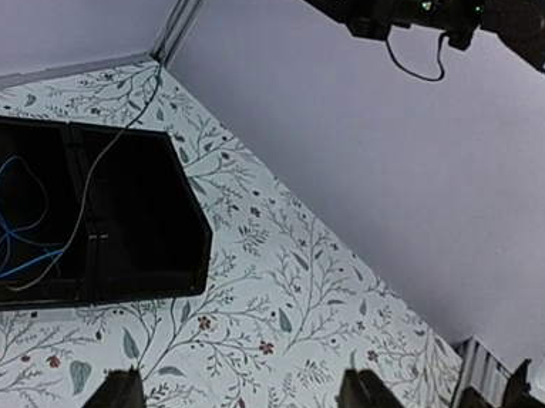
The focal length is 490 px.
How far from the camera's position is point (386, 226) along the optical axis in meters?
0.761

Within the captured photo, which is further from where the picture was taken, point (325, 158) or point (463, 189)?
point (325, 158)

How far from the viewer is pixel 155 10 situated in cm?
74.1

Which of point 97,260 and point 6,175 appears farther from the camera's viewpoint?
point 6,175

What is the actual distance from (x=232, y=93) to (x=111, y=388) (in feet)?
2.485

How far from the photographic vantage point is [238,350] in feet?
1.617

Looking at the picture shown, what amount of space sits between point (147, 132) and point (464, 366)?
1.880 feet

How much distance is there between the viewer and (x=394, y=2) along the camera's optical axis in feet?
1.135

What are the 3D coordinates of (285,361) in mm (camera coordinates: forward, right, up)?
(518, 15, -174)

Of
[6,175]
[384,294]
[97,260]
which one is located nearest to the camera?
[97,260]

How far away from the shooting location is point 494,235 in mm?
681

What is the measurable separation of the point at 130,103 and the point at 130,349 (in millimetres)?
378

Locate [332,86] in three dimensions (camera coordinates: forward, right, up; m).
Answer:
(0.722, 0.092, 0.179)

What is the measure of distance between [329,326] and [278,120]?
0.354 meters

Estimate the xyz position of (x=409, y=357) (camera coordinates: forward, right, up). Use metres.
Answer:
(0.636, 0.189, -0.215)

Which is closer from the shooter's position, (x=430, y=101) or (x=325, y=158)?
(x=430, y=101)

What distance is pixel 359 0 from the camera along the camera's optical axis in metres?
0.363

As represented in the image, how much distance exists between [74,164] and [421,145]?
487mm

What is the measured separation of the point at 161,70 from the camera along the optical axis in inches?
30.45

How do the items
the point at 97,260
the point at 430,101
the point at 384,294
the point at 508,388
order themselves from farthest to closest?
the point at 384,294
the point at 430,101
the point at 508,388
the point at 97,260

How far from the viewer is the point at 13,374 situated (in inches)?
13.45

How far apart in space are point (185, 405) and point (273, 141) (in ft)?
1.607

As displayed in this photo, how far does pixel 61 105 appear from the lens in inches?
22.80
